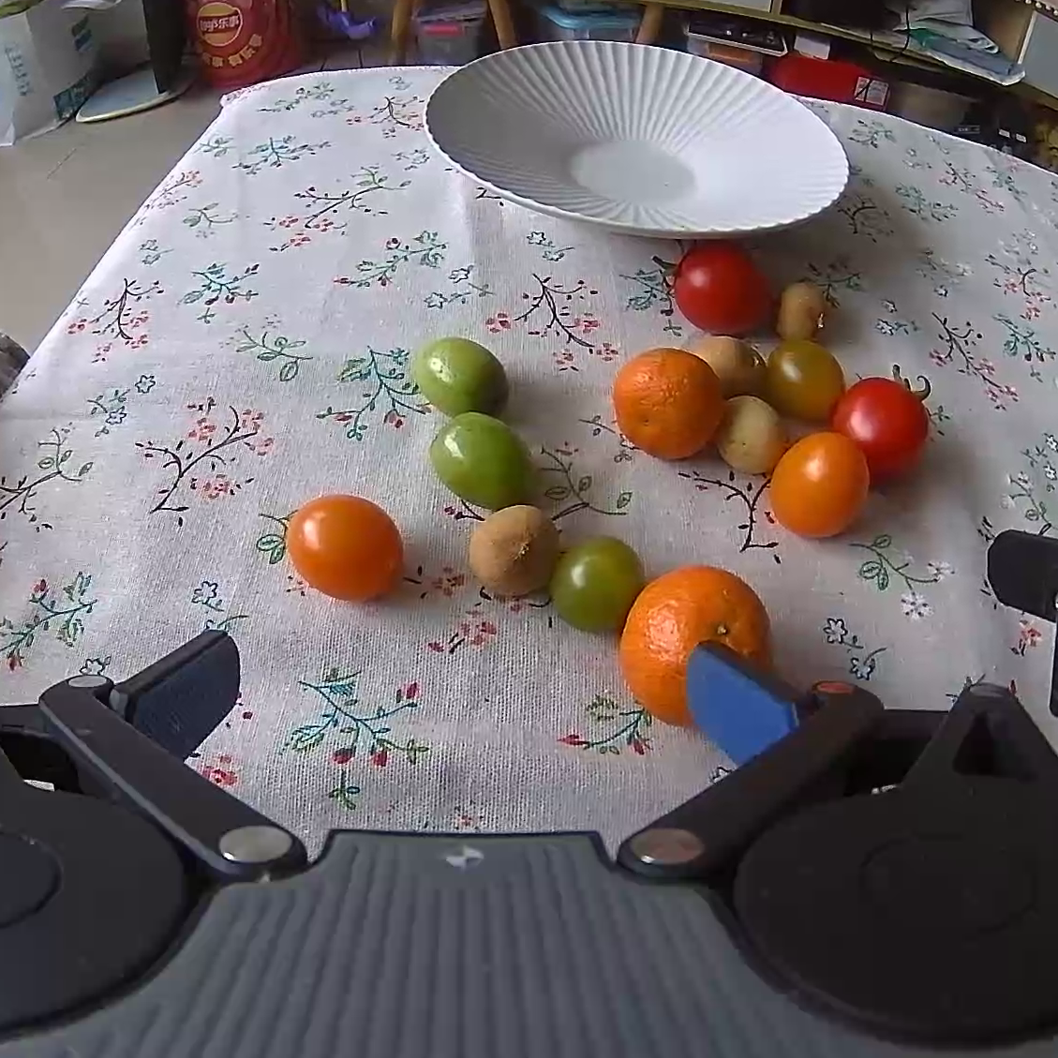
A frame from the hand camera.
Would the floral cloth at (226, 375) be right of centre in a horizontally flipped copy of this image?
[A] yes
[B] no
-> [A] yes
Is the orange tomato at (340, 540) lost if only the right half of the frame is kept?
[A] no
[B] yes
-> [B] yes
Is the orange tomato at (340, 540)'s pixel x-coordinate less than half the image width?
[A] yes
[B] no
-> [A] yes
